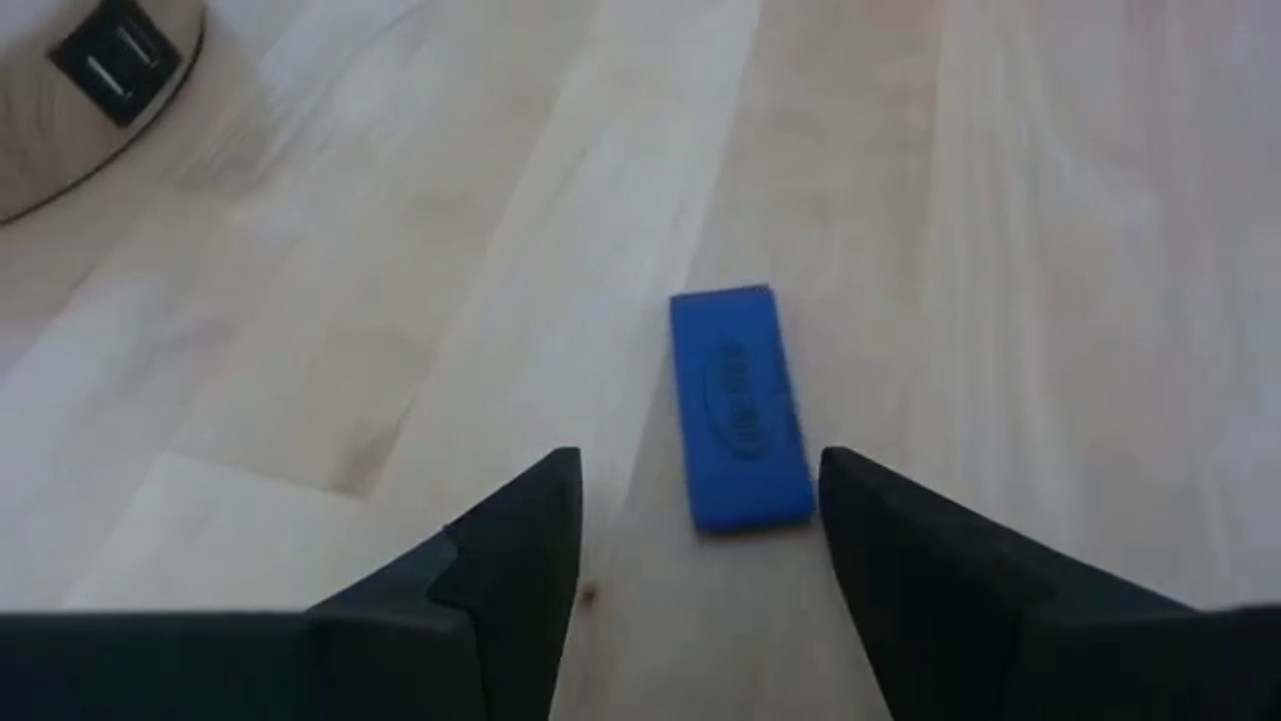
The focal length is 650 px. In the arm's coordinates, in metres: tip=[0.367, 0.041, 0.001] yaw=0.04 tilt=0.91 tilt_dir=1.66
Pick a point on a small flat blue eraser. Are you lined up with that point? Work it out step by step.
Small flat blue eraser: at (739, 409)
Spot straight below the gripper: (705, 479)
Gap right in the picture ≈ 0.006 m
Gap up in the picture ≈ 0.012 m
Picture right, in the arm's axes = (cos(yaw), sin(yaw)) = (cos(0.04), sin(0.04)) = (0.999, 0.040)
Picture up, in the arm's axes = (-sin(yaw), cos(yaw)) = (-0.040, 0.999)
Move = gap right · picture right + gap up · picture up = 0.006 · (0.999, 0.040) + 0.012 · (-0.040, 0.999) = (0.006, 0.012) m
Goal = tip + move = (0.367, 0.041) + (0.006, 0.012) = (0.373, 0.053) m
Distance to move = √(0.006² + 0.012²) = 0.013 m
Lined up (within 0.02 m)? 0.013 < 0.02, so yes
